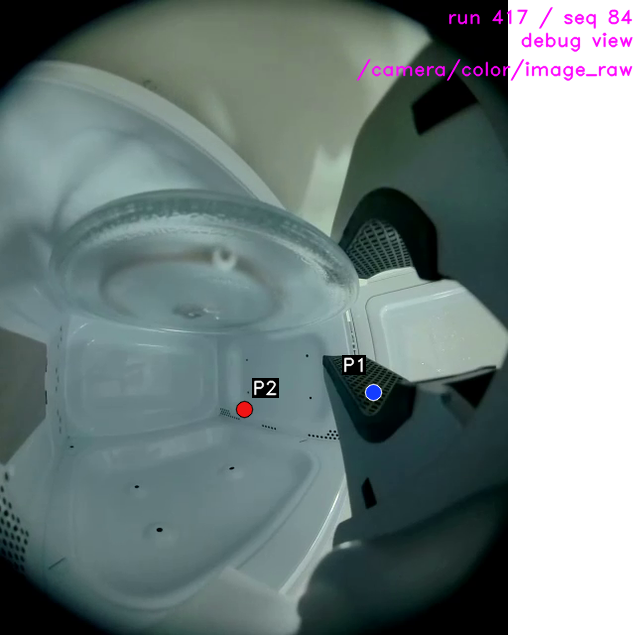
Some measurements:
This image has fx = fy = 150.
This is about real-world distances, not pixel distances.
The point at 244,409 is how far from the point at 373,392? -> Best guess: 27.6cm.
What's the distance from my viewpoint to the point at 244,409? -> It's about 27.3cm away.
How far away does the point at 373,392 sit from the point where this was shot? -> Looks like 5.4cm.
